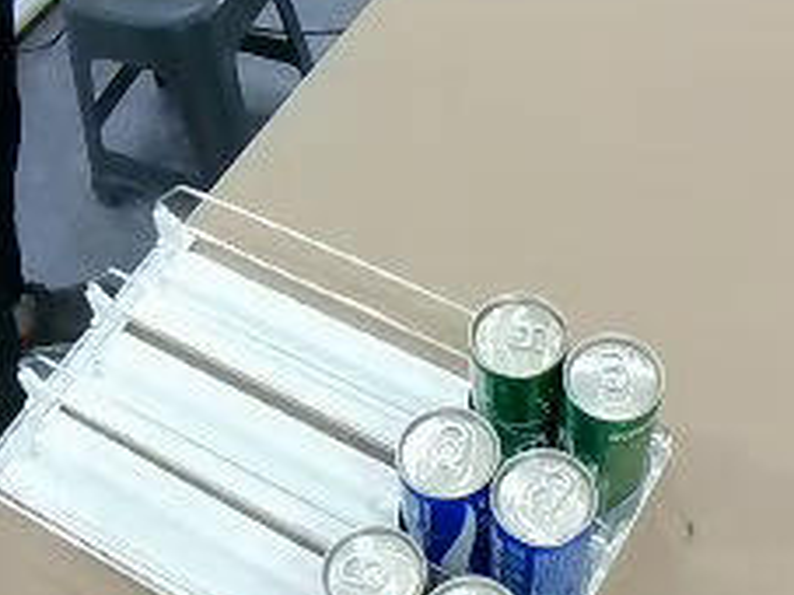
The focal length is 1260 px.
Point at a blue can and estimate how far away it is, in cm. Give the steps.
Pixel: (547, 491)
Edges: (491, 542), (589, 542)
Size in pixels = 589 − 491 = 98 px
Physical size ≈ 4.7 cm
Distance from the camera = focal length × physical size / size in pixels = 1260 × 4.7 / 98 = 60.4 cm
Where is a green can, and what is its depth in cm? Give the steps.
Pixel: (617, 379)
Edges: (564, 423), (652, 423)
Size in pixels = 652 − 564 = 88 px
Physical size ≈ 4.5 cm
Distance from the camera = focal length × physical size / size in pixels = 1260 × 4.5 / 88 = 64.4 cm
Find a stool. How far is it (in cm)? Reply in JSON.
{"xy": [166, 1], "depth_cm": 169.2}
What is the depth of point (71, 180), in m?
2.11
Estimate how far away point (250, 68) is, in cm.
215.5
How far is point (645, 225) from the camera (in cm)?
84.6
